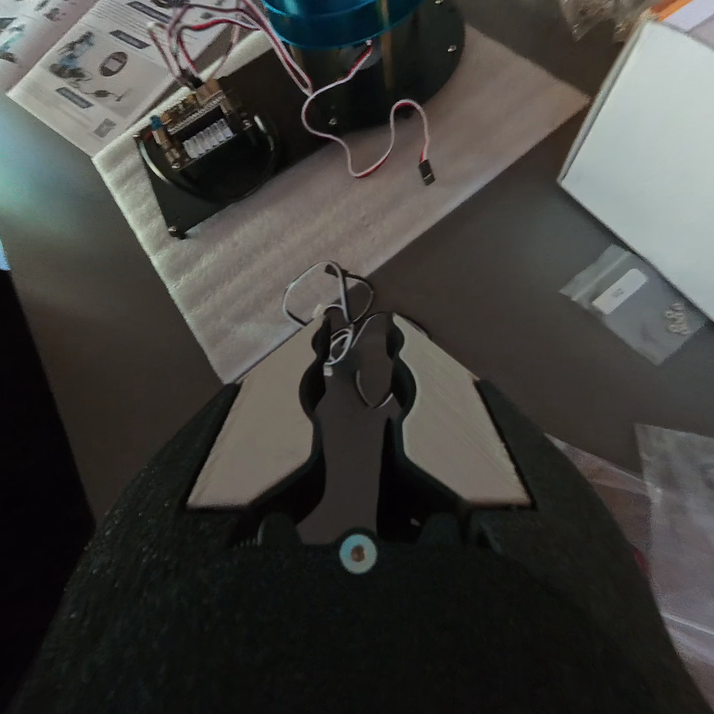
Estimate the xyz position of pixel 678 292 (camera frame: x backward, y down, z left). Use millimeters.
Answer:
(-170, -35, -175)

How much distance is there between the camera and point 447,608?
0.151 ft

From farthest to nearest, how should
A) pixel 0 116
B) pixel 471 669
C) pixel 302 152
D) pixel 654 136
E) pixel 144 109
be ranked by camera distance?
pixel 0 116, pixel 144 109, pixel 302 152, pixel 654 136, pixel 471 669

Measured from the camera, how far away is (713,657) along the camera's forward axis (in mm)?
131

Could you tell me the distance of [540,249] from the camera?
0.19m

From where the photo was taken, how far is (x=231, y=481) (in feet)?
0.22

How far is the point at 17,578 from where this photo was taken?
228 millimetres

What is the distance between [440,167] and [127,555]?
0.831 ft

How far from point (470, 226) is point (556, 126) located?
92mm

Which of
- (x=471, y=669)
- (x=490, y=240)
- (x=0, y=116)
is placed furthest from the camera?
(x=0, y=116)

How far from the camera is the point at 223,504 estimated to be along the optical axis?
64 mm

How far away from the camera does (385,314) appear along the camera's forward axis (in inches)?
8.03

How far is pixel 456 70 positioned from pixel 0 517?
1.497 feet

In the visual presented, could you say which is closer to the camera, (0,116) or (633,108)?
(633,108)

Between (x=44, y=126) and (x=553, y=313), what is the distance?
1.716 ft

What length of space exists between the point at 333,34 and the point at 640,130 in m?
0.18

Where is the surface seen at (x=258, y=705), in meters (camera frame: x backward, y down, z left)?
(-0.039, 0.041, 0.012)

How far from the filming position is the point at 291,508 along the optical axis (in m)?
0.07

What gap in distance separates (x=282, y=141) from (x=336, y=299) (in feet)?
0.46

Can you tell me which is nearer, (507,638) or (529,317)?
(507,638)

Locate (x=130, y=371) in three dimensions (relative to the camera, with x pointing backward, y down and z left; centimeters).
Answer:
(-23.7, 1.0, 16.5)

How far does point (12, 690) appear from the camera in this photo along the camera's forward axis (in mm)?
221
